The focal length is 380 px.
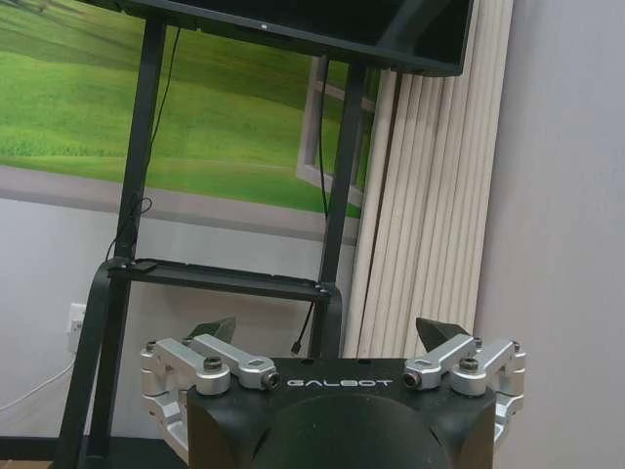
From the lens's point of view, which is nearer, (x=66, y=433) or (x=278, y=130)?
(x=66, y=433)

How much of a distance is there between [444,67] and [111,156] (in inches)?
35.05

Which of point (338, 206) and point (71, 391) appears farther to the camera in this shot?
point (338, 206)

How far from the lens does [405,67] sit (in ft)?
3.05

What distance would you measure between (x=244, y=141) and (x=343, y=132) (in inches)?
11.32

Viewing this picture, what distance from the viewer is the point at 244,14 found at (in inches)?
33.07

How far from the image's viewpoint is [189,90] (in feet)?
3.48

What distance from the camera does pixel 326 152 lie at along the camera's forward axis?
45.15 inches

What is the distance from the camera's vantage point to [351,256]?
3.848ft

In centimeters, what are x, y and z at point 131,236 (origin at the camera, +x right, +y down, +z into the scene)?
(-42.8, -0.1, 92.9)

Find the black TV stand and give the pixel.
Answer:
[126,274]

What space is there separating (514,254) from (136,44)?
3.830ft

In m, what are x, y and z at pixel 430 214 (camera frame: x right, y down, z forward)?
(0.345, -0.064, 1.071)

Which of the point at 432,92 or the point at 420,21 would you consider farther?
the point at 432,92

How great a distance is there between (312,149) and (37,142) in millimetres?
738

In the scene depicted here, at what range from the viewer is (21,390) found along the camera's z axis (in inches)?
40.18

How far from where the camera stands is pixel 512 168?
42.07 inches

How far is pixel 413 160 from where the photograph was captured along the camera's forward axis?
3.464ft
